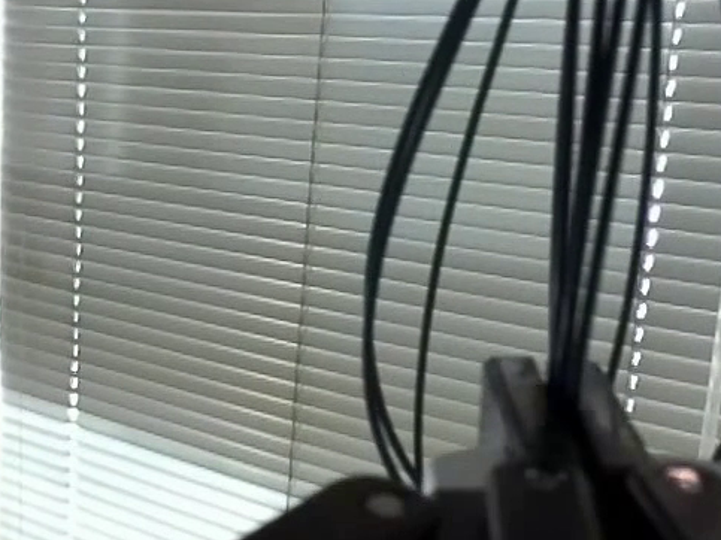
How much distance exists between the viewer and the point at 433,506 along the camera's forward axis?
12.2 centimetres

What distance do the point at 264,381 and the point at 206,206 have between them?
205 millimetres

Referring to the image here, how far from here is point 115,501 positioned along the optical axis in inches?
53.37

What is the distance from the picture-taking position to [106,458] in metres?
1.354

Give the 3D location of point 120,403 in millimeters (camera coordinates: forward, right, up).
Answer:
(1331, -293, -163)

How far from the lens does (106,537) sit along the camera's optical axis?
137.0 cm

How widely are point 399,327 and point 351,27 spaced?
303 millimetres

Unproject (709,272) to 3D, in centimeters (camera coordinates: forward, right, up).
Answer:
(91.9, 29.2, -0.2)

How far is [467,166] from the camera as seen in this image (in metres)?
1.035

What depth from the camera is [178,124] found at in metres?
1.234

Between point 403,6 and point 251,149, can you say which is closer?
point 403,6

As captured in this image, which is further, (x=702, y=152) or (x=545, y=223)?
(x=545, y=223)

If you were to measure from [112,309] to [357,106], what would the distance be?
1.390 ft

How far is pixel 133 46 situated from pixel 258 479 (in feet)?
1.684

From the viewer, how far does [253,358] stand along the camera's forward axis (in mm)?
1210

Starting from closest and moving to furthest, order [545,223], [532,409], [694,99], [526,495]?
[526,495] < [532,409] < [694,99] < [545,223]

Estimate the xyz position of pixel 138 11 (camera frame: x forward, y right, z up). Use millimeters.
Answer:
(1254, -252, 293)

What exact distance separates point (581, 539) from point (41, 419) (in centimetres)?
138.3

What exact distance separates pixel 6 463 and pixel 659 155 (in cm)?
96.6

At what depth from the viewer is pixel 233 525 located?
1250 millimetres

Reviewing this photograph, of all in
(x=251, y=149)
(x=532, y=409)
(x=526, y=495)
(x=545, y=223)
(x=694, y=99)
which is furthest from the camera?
(x=251, y=149)

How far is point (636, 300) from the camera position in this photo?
95.8cm
